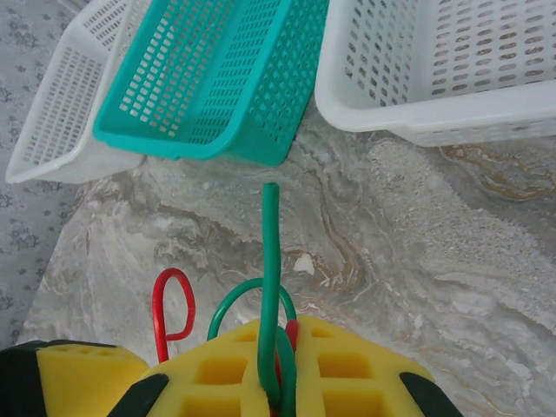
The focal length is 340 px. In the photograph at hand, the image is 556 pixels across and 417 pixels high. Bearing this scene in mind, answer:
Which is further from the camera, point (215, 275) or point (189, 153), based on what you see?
point (215, 275)

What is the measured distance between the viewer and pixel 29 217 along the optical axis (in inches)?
24.73

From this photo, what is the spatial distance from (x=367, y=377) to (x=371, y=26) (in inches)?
9.97

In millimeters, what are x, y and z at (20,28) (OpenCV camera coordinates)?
(-465, -325, 605)

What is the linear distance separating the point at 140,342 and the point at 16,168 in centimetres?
39.0

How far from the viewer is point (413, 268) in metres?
0.249

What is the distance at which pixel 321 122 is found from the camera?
0.345 metres

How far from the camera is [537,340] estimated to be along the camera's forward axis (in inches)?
7.74

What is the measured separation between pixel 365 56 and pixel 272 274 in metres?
0.222

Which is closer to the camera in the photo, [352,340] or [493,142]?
[352,340]

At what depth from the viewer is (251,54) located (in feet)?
1.471

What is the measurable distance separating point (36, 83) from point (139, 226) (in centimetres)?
39.6

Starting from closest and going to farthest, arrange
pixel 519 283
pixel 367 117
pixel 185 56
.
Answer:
1. pixel 367 117
2. pixel 519 283
3. pixel 185 56

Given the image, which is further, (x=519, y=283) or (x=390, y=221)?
(x=390, y=221)

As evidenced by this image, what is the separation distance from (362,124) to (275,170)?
6.98 inches

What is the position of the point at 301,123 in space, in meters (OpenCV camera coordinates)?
(0.024, -0.090, 0.360)

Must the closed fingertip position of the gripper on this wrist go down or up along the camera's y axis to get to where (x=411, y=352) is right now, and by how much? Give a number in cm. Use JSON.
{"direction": "down", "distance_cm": 6.3}

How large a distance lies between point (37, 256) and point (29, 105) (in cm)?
28.3

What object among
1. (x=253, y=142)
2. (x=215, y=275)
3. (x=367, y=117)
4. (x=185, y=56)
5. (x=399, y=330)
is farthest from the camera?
(x=185, y=56)

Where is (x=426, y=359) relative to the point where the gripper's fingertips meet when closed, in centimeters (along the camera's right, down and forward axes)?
(9.8, 6.5, 13.1)

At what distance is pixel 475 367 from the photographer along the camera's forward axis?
0.209 m

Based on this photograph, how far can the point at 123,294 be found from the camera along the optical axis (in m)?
0.441

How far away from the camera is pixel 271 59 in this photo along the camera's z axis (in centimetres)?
28.0

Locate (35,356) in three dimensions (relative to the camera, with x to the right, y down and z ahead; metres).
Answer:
(-0.127, 0.077, 0.175)

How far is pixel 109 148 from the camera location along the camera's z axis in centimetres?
45.4

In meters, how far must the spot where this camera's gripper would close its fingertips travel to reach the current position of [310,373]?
0.031

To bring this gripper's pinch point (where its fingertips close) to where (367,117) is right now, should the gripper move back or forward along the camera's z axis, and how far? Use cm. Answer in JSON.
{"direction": "forward", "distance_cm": 9.5}
